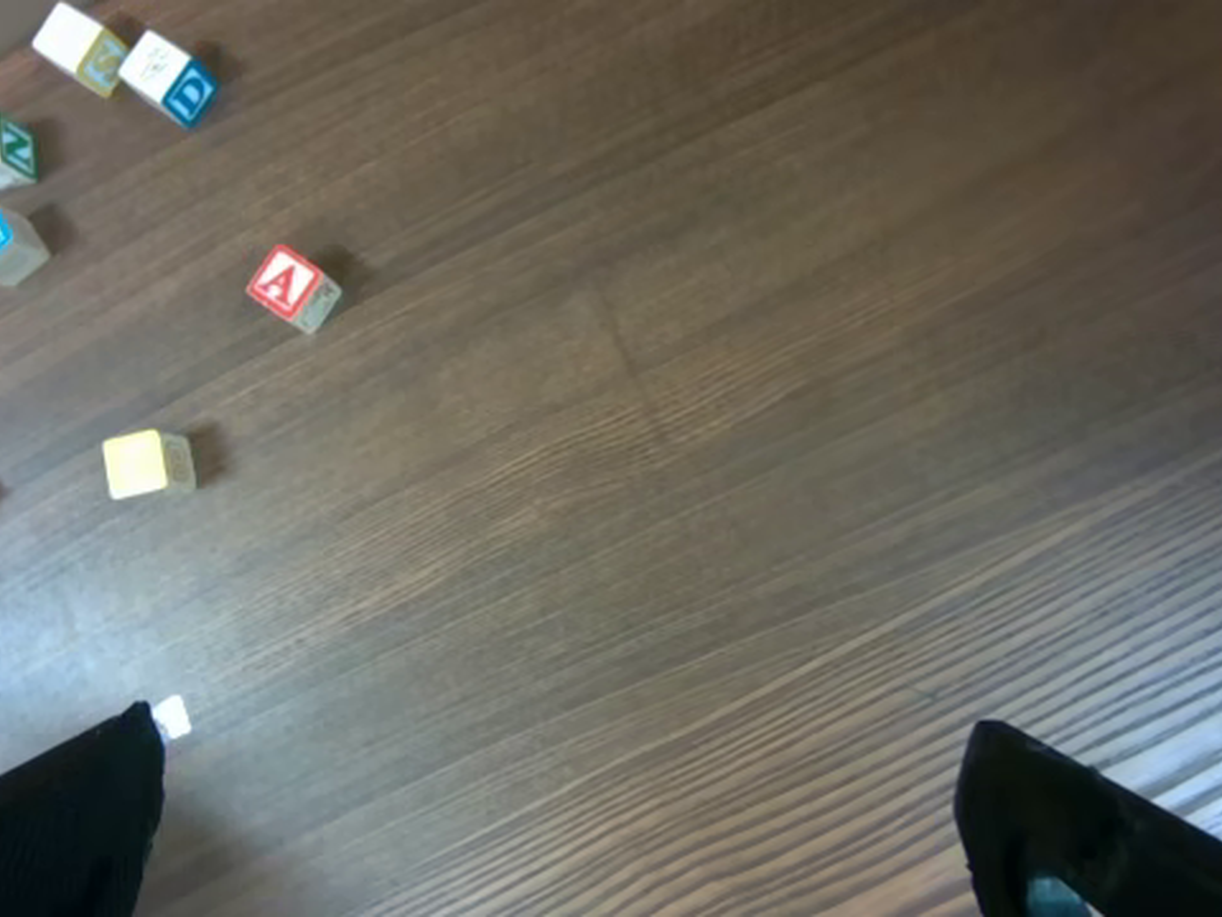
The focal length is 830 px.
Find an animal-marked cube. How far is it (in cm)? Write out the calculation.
Position in the image: (164, 75)
Opposite edges: (151, 104), (186, 54)
Apparent size = √((186 - 151)² + (104 - 54)²) = 61 px
Actual size ≈ 3.2 cm
Depth = focal length × actual size / apparent size = 830 × 3.2 / 61 = 43.5 cm
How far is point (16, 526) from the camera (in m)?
0.445
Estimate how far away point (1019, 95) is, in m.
0.426
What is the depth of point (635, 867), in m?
0.401
